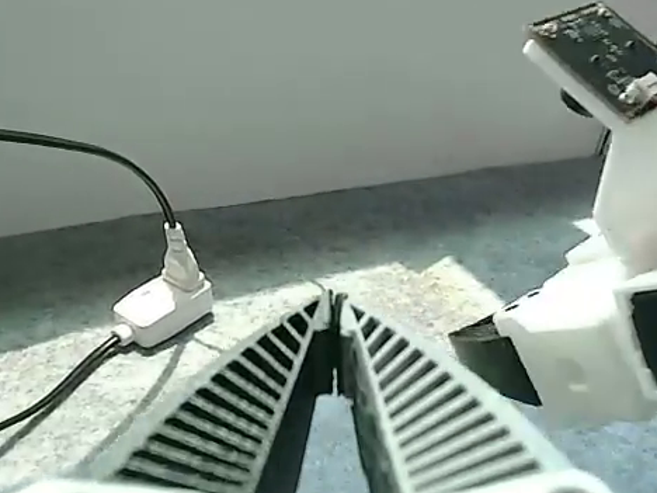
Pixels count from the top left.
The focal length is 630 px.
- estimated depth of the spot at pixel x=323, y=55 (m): 0.48
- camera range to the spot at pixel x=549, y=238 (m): 0.49
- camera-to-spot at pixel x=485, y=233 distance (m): 0.49
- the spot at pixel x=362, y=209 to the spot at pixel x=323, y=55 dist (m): 0.12
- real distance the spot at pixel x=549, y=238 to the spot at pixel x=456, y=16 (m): 0.20
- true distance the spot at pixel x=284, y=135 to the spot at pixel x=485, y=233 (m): 0.17
